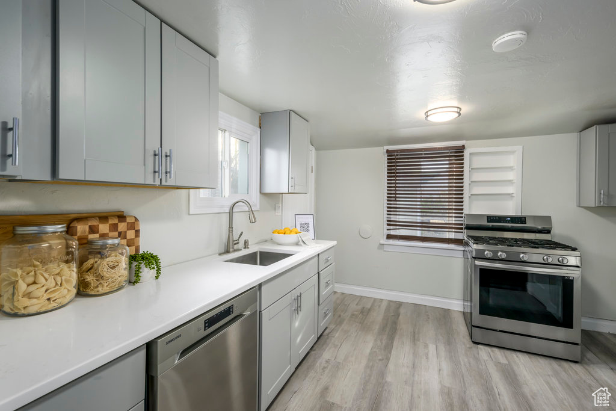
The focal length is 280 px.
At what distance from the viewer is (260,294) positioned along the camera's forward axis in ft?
5.28

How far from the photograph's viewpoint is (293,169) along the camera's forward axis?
8.65 feet

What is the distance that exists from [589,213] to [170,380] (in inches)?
161

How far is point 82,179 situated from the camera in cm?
101

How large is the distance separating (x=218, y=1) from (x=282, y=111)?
1386mm

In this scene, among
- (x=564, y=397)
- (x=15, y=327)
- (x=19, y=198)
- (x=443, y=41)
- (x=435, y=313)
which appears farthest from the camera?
(x=435, y=313)

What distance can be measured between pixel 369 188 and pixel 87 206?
327cm

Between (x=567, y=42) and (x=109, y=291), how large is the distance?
8.23 feet

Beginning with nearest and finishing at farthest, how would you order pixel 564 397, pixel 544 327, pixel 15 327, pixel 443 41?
1. pixel 15 327
2. pixel 443 41
3. pixel 564 397
4. pixel 544 327

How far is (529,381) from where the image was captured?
2.12 metres

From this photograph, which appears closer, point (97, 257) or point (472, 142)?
point (97, 257)

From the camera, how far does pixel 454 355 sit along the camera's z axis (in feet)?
8.04

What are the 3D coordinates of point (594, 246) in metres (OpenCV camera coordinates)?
(3.08, 0.44, 2.96)

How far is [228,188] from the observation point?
91.3 inches

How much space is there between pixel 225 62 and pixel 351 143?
7.60 feet

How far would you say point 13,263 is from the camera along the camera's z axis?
3.21 feet

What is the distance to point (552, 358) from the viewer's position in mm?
2439

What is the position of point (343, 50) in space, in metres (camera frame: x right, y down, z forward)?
(0.20, -0.85, 1.51)

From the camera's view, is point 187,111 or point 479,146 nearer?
point 187,111

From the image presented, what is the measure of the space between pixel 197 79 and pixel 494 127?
2921 millimetres

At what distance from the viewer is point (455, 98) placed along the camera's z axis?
2180 mm

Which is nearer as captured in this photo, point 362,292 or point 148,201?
point 148,201

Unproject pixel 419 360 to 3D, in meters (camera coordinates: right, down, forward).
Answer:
(0.96, 1.34, 2.38)
